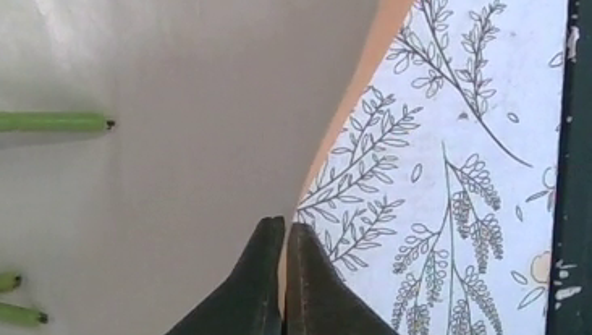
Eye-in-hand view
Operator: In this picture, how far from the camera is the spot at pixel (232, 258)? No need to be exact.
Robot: about 204 mm
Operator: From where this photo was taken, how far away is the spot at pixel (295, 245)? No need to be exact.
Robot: about 128 mm
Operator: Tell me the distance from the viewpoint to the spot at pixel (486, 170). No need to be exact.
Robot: about 211 mm
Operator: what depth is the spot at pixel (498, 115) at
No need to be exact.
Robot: about 207 mm
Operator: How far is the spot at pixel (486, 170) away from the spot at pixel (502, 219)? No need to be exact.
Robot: about 17 mm
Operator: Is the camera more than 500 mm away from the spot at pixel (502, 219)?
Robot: no
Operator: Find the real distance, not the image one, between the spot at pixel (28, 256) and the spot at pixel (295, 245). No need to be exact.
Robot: about 101 mm
